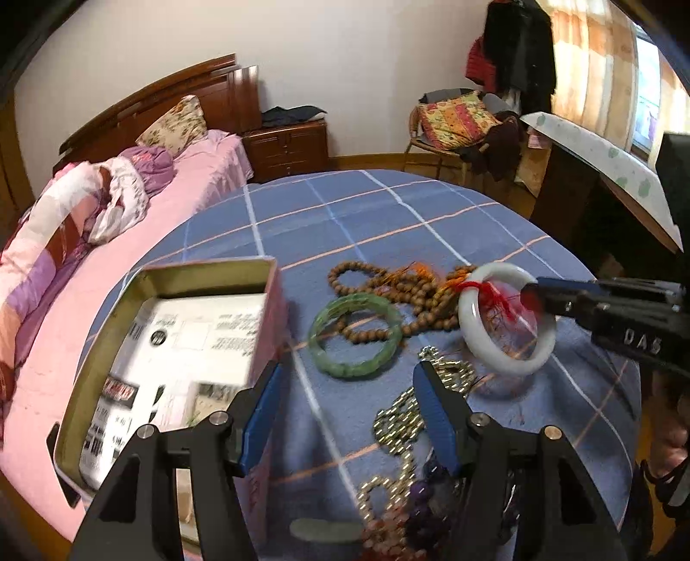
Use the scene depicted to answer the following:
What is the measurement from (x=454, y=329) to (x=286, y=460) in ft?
0.502

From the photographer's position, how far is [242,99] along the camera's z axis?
1.228 meters

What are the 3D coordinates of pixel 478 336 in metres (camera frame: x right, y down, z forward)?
(0.069, 0.020, 0.127)

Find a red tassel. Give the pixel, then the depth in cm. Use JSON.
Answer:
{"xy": [492, 294], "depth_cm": 14.4}

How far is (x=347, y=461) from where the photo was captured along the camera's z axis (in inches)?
5.30

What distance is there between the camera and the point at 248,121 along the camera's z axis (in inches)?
52.97

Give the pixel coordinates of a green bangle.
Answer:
(321,319)

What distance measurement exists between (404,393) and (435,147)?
4.491ft

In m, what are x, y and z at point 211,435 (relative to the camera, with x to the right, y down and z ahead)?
(-0.041, 0.041, 0.065)

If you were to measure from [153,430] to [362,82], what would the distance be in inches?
85.84

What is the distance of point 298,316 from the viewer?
211 mm

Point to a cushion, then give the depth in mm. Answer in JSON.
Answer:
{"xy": [456, 116], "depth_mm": 1094}

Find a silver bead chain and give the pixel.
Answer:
[397,418]

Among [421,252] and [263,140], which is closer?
[421,252]

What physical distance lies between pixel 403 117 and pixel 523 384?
87.40 inches

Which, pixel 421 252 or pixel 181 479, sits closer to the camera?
pixel 181 479

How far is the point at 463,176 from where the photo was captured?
3.655 feet

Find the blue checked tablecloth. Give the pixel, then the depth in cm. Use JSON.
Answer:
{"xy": [388, 207], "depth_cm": 31.3}

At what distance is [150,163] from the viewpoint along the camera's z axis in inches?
31.40

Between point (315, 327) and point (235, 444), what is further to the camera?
point (315, 327)

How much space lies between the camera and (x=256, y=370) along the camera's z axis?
0.439 feet

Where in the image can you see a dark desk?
[604, 202]

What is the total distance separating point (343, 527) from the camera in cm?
10.5
